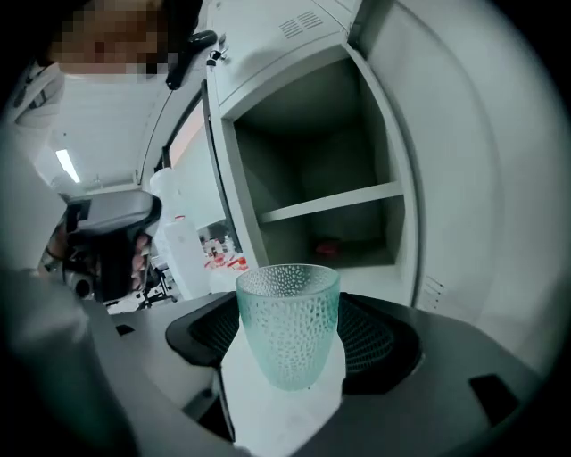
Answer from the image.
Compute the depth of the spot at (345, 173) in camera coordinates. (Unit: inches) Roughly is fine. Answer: Approx. 19 in
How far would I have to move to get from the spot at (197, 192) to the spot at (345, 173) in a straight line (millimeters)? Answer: Approx. 1806 mm
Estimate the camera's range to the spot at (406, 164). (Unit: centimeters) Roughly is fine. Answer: Approx. 11 cm
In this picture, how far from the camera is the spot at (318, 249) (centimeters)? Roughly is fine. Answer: Approx. 54 cm
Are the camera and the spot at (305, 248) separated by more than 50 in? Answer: No
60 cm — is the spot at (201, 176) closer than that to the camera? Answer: No
